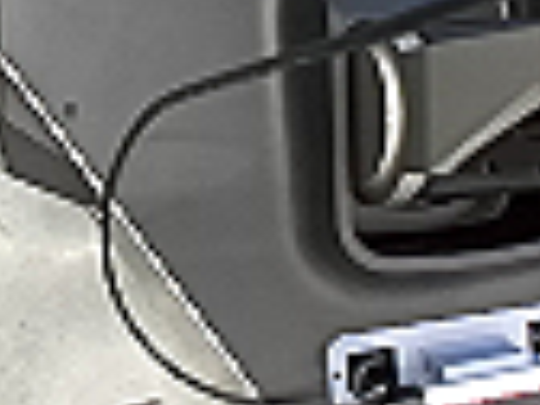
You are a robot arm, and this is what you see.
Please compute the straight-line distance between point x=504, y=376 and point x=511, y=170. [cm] 18.9 centimeters
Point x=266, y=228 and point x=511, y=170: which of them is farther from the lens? point x=266, y=228
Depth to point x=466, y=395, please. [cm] 43.9 centimeters
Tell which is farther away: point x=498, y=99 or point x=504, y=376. point x=504, y=376
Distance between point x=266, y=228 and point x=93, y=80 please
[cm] 15.9 centimeters
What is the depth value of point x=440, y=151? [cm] 35.0 centimeters
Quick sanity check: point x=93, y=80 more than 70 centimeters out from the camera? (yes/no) no
